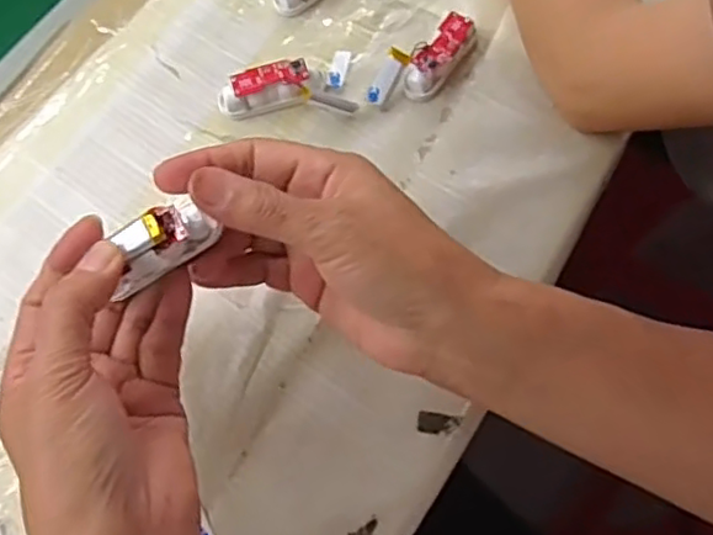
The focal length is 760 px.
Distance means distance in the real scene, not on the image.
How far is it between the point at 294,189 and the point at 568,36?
0.176m

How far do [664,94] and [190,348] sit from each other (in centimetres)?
26.3

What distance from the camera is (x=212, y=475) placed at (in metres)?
0.370

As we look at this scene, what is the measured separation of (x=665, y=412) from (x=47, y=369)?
0.235m

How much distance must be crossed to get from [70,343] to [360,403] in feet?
0.506

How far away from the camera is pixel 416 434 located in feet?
1.243

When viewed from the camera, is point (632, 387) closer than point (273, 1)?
Yes

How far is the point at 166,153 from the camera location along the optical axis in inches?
16.76

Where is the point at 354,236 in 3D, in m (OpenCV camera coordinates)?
(-0.002, -0.013, 0.291)

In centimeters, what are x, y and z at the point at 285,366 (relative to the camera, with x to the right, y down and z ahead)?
(-3.7, 4.8, 38.9)

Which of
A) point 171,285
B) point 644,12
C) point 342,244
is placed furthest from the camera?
point 644,12

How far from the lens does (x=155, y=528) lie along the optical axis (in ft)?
0.896

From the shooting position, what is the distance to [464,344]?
305 mm

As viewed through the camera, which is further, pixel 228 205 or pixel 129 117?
pixel 129 117

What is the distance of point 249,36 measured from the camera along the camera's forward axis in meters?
0.453

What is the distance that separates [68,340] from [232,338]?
124 millimetres

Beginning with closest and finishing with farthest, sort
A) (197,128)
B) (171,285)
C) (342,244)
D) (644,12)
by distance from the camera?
(342,244), (171,285), (644,12), (197,128)

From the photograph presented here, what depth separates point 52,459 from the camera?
263 mm

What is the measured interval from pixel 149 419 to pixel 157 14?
0.859ft

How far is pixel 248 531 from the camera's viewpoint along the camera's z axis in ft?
1.185

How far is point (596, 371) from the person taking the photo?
314 mm

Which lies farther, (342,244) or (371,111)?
(371,111)

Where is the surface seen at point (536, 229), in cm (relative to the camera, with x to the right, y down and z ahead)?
(9.6, -2.2, 41.9)
